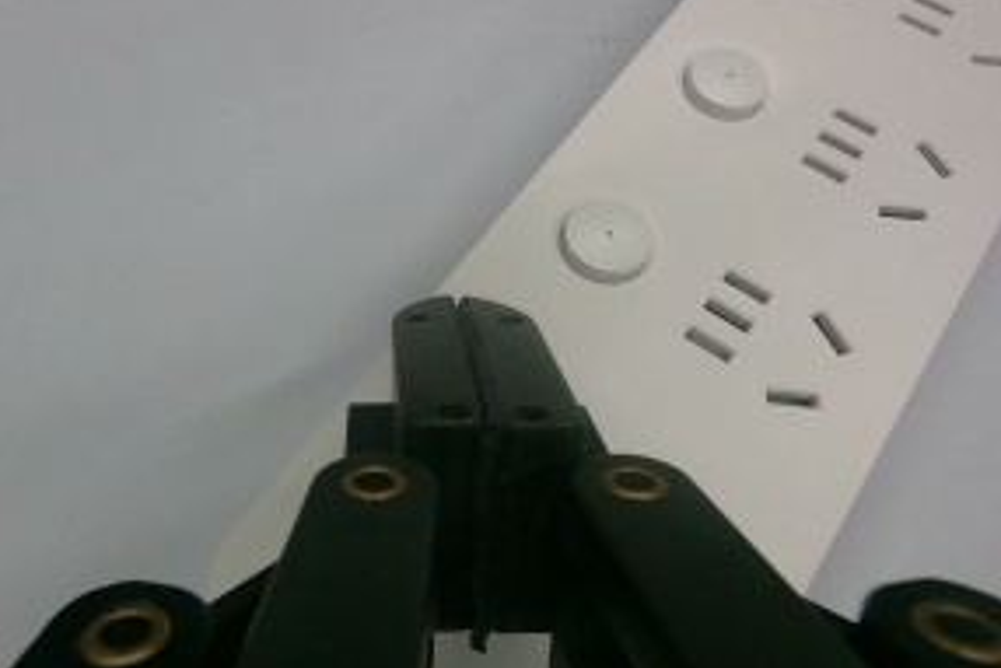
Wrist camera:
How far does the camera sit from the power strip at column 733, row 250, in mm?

Approximately 128 millimetres.

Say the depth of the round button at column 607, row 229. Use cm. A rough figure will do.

Somewhere near 13 centimetres.

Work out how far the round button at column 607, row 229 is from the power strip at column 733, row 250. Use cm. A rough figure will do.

It comes to 2 centimetres.

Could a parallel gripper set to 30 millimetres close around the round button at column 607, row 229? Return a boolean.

true

